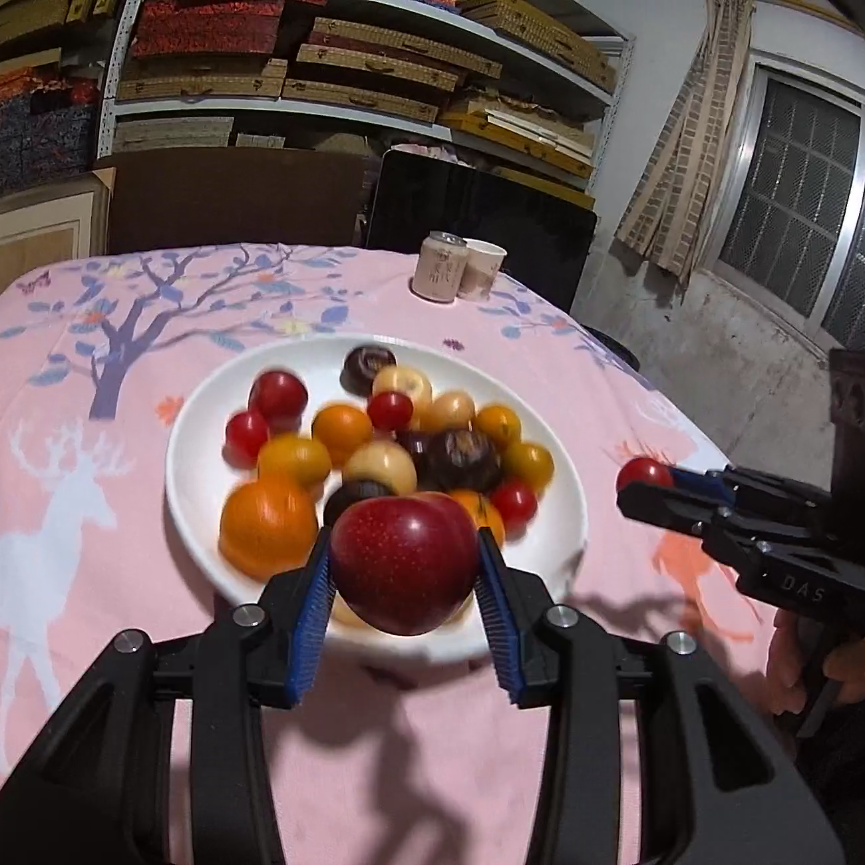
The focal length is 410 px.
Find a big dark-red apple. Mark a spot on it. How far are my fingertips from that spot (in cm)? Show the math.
Where the fingertips would meet: pixel (403, 545), depth ≈ 13.1 cm
Big dark-red apple: pixel (402, 563), depth ≈ 9.0 cm
Ahead = object depth - fingertip depth = 9.0 - 13.1 = -4.1 cm
Right of the fingertips ≈ 0.0 cm
Down from the fingertips ≈ -0.7 cm
Straight-line distance = √(ahead² + right² + down²) = √((-4.1)² + 0.0² + (-0.7)²) = 4.2 cm
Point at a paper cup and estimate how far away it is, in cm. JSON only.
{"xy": [483, 269], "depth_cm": 54.5}
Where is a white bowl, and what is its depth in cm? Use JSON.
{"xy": [197, 426], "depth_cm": 22.2}
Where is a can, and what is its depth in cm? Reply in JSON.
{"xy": [440, 265], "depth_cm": 51.0}
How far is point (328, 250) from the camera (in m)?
0.598
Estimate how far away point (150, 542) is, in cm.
18.3
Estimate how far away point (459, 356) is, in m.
0.429
